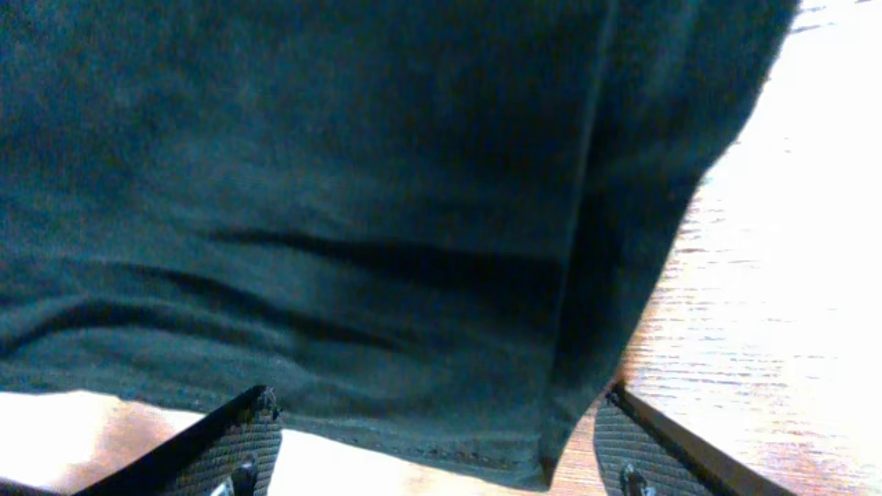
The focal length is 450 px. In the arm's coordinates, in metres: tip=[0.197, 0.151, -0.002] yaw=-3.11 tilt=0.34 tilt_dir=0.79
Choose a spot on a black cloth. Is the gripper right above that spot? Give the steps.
Black cloth: pixel (345, 193)
Where the gripper would land: (442, 388)
Offset right in the picture ≈ -0.020 m
Offset up in the picture ≈ 0.045 m
Picture right, in the arm's axes = (cos(yaw), sin(yaw)) = (cos(-3.11), sin(-3.11)) = (-1.000, -0.032)
Picture up, in the arm's axes = (-sin(yaw), cos(yaw)) = (0.032, -1.000)
Move = offset right * picture right + offset up * picture up = -0.020 * (-1.000, -0.032) + 0.045 * (0.032, -1.000) = (0.021, -0.044) m
Goal = tip + move = (0.197, 0.151) + (0.021, -0.044) = (0.218, 0.107) m
Length of the move = sqrt(0.021^2 + (-0.044)^2) = 0.049 m
Lined up (within 0.02 m)? 0.049 >= 0.02, so no
